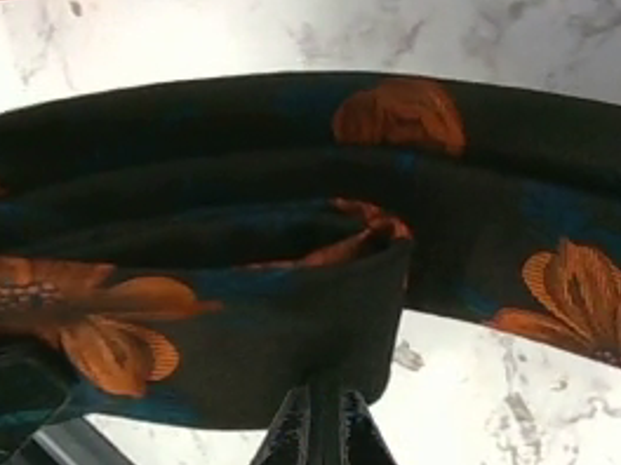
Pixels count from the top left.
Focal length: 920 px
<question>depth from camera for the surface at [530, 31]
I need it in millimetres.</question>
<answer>About 169 mm from the camera.</answer>
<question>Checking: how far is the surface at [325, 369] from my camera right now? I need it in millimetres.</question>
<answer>The surface at [325, 369] sits about 144 mm away.</answer>
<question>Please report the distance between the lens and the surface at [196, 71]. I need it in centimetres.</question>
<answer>It's 24.9 cm away.</answer>
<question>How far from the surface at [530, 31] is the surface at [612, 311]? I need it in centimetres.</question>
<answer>Roughly 5.5 cm in a straight line.</answer>
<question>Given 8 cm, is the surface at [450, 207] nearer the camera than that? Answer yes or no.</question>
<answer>no</answer>
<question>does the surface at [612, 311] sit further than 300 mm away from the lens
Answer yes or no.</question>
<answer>no</answer>
